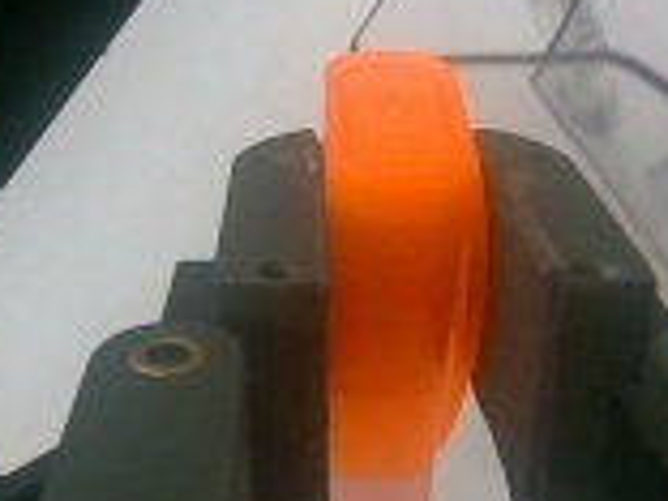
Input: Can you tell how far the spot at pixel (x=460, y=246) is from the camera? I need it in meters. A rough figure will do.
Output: 0.09 meters.
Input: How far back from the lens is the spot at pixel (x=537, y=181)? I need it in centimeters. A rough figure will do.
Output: 9 centimeters.
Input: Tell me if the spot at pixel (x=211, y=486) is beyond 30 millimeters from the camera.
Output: Yep.
